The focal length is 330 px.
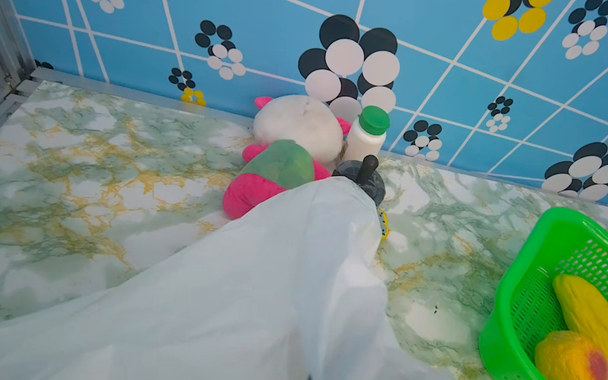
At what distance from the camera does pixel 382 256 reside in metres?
0.452

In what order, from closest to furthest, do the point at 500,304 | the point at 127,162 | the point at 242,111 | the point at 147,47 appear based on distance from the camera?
1. the point at 500,304
2. the point at 127,162
3. the point at 147,47
4. the point at 242,111

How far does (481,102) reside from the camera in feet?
1.650

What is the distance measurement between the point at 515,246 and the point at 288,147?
0.391 m

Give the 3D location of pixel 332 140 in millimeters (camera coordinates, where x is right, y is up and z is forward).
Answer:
(43, 67, 456)

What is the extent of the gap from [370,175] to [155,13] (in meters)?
0.351

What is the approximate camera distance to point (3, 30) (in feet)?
1.483

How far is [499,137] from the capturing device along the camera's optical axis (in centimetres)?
55.3

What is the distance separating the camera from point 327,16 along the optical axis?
42.4 centimetres

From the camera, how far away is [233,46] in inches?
18.46

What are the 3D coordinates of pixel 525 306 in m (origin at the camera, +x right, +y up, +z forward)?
(0.309, -0.150, 0.454)

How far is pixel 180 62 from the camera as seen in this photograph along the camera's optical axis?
495mm

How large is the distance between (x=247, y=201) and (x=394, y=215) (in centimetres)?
22.3

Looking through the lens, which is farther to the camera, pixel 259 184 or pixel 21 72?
pixel 21 72

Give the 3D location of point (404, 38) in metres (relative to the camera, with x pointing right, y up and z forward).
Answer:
(0.141, 0.197, 0.436)

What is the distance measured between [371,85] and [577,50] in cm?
29.3

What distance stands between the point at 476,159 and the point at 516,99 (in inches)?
5.15

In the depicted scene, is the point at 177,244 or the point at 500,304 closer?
the point at 500,304

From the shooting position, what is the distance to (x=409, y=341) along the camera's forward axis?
0.401 m

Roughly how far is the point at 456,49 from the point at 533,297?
1.141 ft

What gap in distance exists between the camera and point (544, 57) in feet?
1.434

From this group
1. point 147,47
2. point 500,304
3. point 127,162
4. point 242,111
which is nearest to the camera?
point 500,304

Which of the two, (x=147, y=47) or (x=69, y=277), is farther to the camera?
(x=147, y=47)
